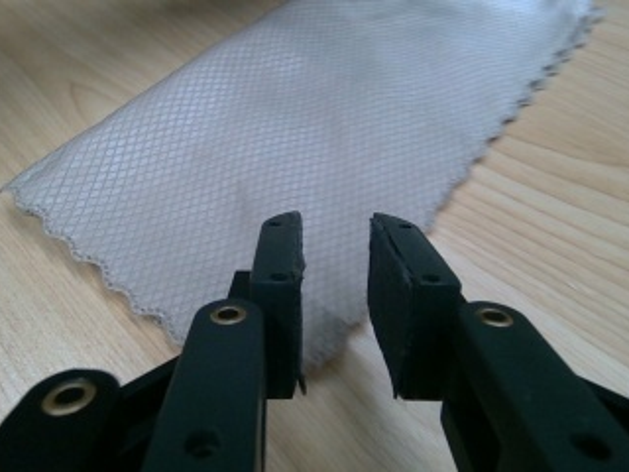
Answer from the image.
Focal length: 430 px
- I'd like the distance from the camera to the cloth seen at (307, 109). Answer in a sentence.
- The distance from the camera to the cloth seen at (307, 109) is 0.175 metres.
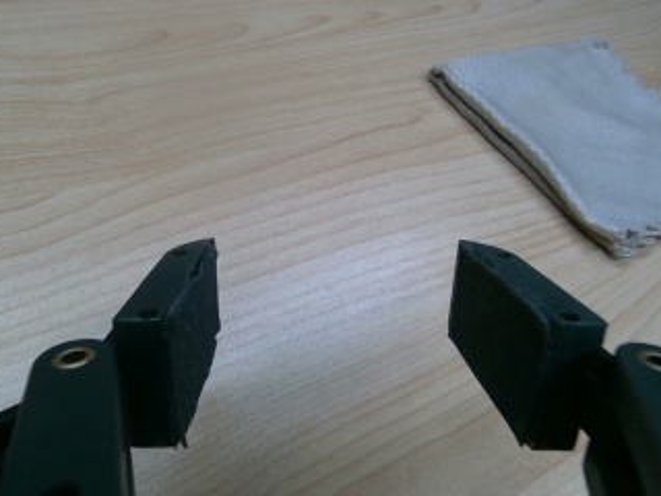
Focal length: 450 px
- I'd like the distance from the camera to the cloth seen at (597, 141). Answer in a sentence.
- The distance from the camera to the cloth seen at (597, 141) is 0.227 metres.
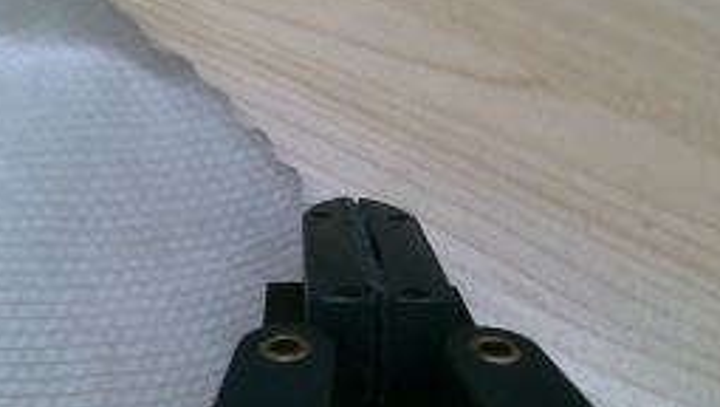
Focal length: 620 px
- I'd like the distance from the camera to the spot at pixel (314, 131). Answer in a sentence.
- The distance from the camera to the spot at pixel (314, 131) is 0.149 metres.
